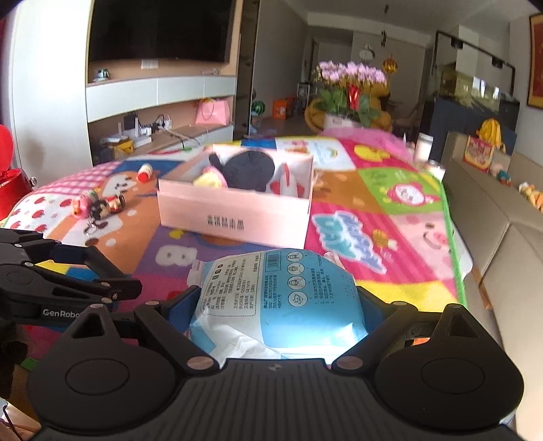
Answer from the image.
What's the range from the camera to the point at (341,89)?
Around 1.209 m.

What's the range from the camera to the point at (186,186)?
Around 0.295 m.

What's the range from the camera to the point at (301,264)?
Around 0.119 m.

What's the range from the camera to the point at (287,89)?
Around 4.679 m.

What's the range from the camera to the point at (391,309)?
Around 0.089 m.

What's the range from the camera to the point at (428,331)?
Around 0.076 m.

